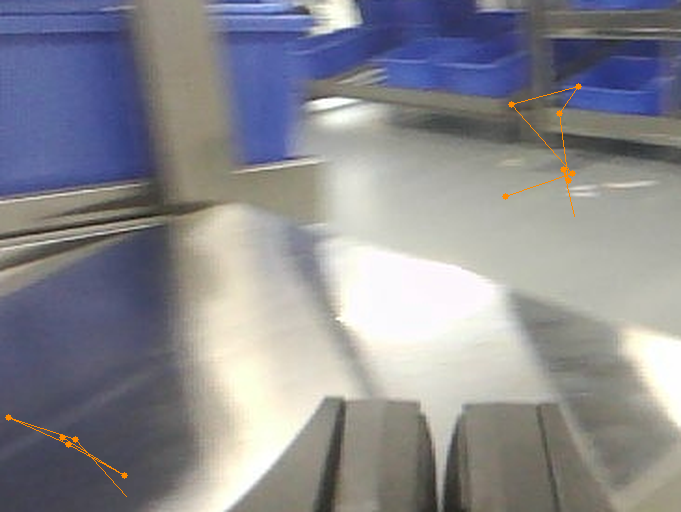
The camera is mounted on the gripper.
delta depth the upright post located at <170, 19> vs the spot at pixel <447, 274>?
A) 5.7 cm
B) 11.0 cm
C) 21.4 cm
C)
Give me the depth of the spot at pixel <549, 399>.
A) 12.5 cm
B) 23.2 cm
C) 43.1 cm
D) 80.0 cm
C)
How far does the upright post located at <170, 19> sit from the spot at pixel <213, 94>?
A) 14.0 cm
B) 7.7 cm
B)
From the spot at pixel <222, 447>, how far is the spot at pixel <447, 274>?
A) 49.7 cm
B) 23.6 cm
B)
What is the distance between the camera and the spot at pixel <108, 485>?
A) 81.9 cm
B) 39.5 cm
B)
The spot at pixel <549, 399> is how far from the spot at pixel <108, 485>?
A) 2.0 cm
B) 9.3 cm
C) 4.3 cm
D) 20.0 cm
D)
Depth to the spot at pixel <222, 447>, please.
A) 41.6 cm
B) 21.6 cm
A)
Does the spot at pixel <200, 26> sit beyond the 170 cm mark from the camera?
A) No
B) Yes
A)
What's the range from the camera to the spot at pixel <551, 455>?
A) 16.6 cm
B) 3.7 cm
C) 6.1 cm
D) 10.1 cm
D)
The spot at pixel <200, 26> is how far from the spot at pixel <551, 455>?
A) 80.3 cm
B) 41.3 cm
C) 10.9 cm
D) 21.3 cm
A)
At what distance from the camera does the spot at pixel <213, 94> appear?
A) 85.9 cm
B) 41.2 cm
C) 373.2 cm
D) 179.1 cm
A)
